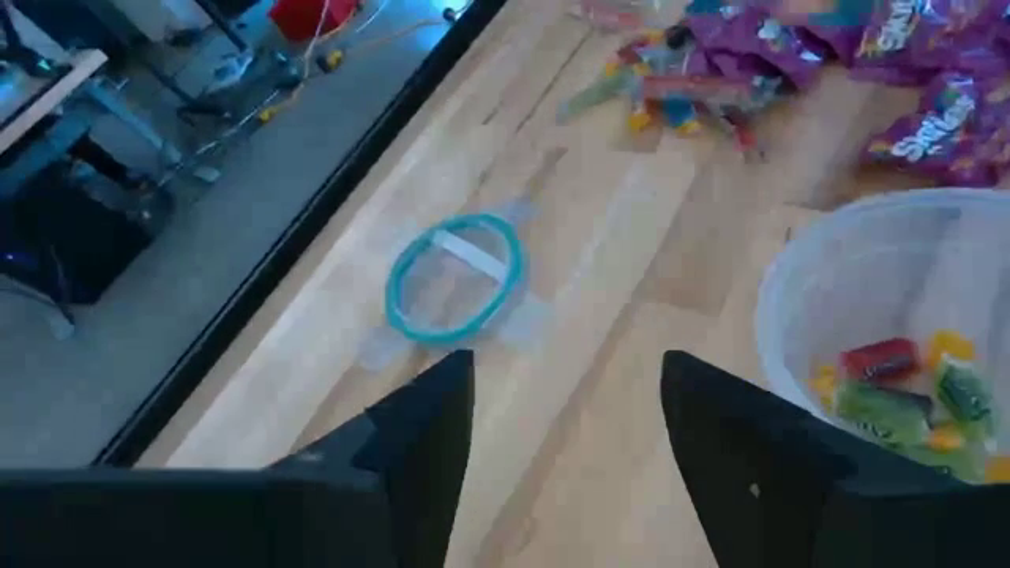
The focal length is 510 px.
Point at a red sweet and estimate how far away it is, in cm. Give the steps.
Position in the image: (881, 362)
Edge pixels: (876, 344), (885, 383)
Size in pixels = √((885 - 876)² + (383 - 344)²) = 40 px
True size ≈ 1.6 cm
Distance from the camera = focal length · true size / size in pixels = 510 · 1.6 / 40 = 20.4 cm
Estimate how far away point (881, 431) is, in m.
0.205
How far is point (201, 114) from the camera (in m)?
2.435
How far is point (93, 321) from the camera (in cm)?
202.3
